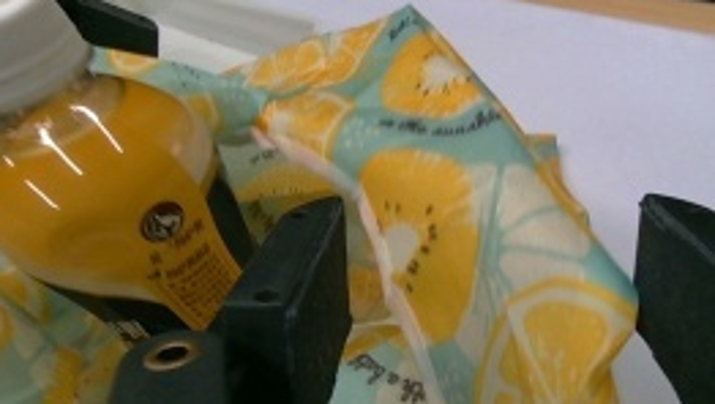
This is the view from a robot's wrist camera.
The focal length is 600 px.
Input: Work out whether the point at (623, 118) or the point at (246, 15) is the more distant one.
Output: The point at (246, 15).
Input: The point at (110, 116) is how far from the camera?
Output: About 0.15 meters.
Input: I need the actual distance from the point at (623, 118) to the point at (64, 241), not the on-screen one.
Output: About 0.27 meters.
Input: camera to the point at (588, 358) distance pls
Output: About 0.09 meters.
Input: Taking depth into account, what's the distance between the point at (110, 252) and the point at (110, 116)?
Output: About 0.03 meters.
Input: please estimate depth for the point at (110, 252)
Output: About 0.15 meters.
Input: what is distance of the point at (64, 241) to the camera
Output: About 0.15 meters.
